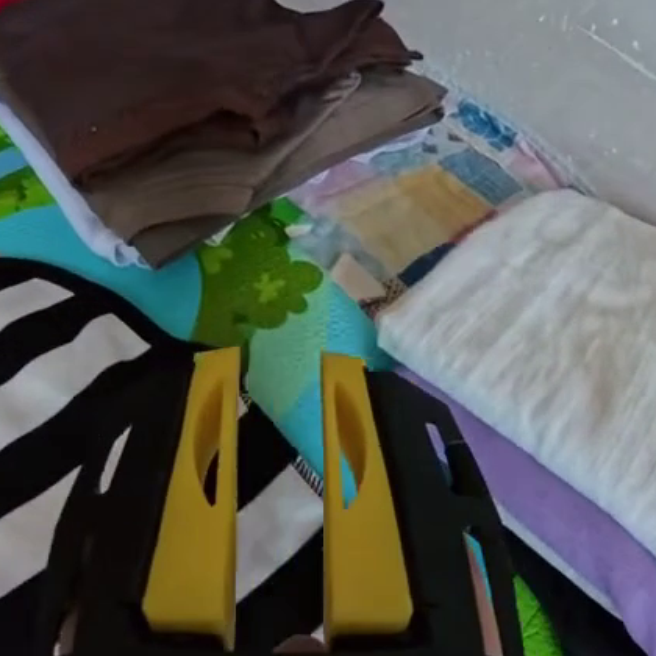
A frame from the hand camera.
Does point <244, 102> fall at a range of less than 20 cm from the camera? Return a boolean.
false

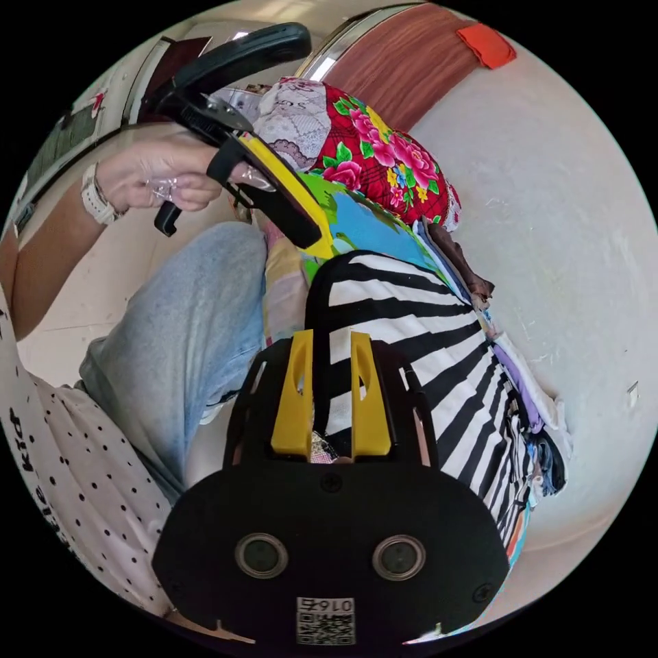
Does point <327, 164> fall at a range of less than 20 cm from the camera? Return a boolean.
false

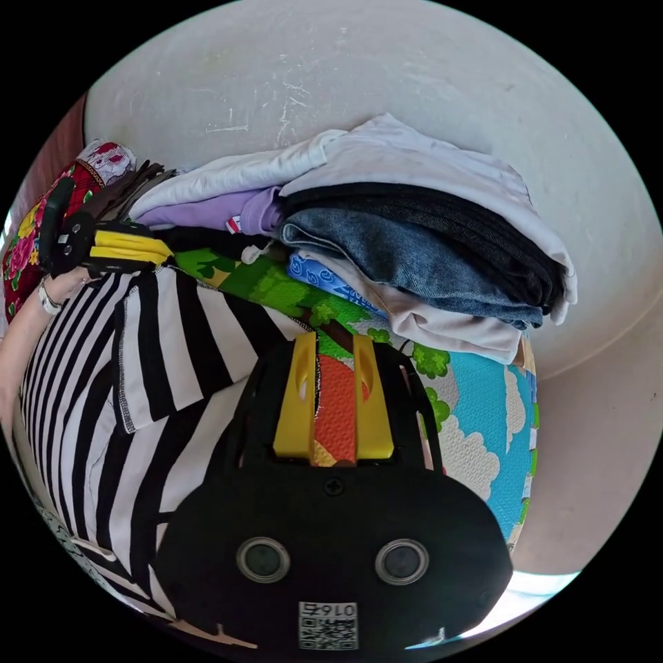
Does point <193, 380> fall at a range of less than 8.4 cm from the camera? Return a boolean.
false

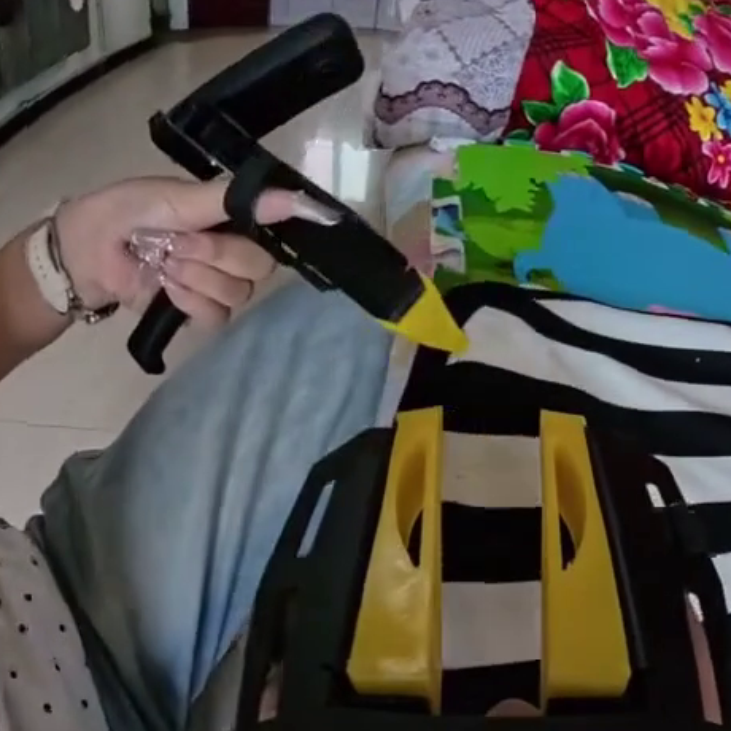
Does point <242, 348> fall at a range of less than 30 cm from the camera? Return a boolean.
false

